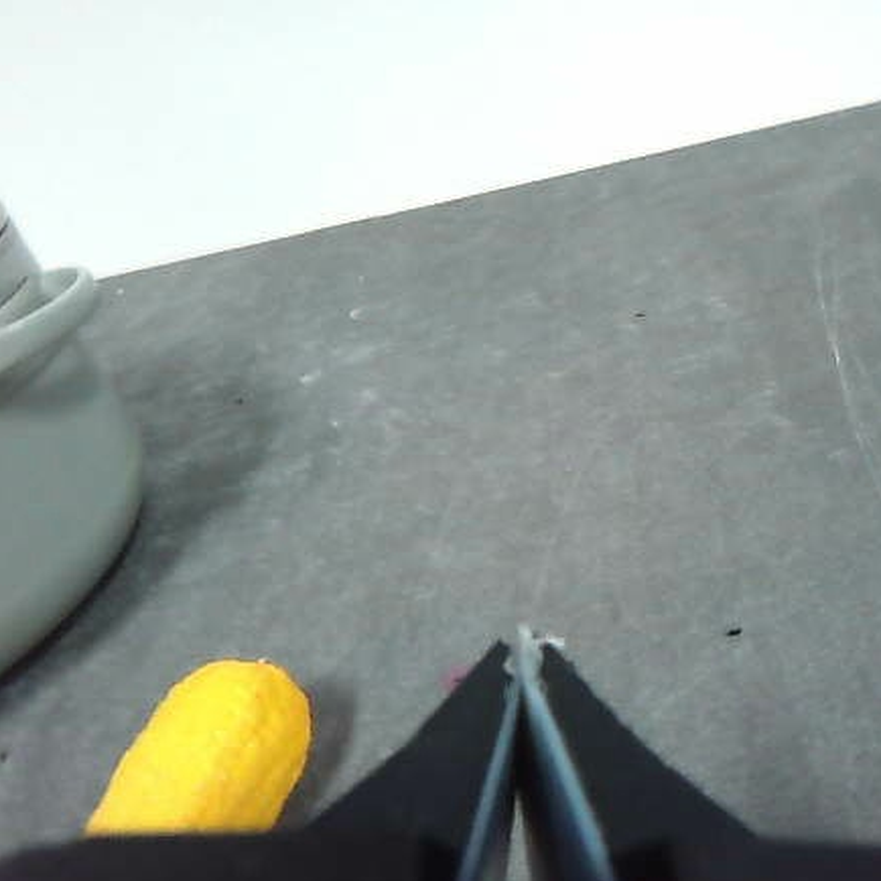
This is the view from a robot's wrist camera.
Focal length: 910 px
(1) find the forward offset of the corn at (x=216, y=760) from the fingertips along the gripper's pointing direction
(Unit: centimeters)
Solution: about 6.7 centimeters
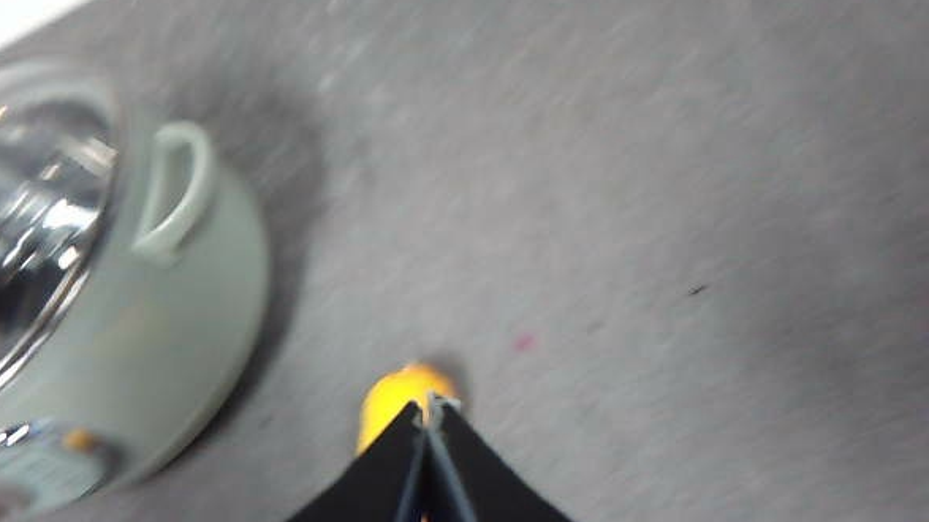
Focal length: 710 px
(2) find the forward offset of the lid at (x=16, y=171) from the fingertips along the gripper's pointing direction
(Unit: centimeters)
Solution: about 33.2 centimeters
